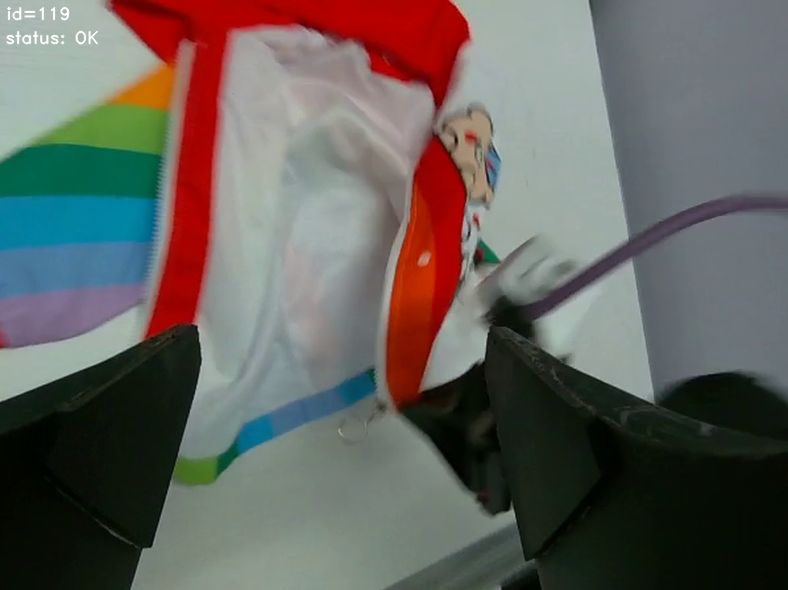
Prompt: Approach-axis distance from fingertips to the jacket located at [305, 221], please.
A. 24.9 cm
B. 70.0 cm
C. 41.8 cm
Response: A.

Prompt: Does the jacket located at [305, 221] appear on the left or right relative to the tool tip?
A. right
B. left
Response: B.

